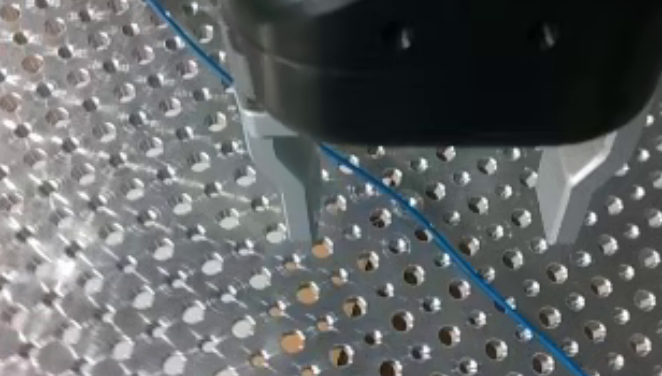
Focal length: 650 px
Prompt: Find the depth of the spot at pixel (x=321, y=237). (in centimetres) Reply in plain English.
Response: Around 27.4 cm.

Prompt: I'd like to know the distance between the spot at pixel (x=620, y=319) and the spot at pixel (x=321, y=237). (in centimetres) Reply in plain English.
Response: Just about 13.2 cm.

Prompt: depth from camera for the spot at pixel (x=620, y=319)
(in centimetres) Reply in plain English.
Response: Roughly 27.1 cm.

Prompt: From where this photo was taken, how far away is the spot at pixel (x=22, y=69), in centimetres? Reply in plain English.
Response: That's 29.2 cm.

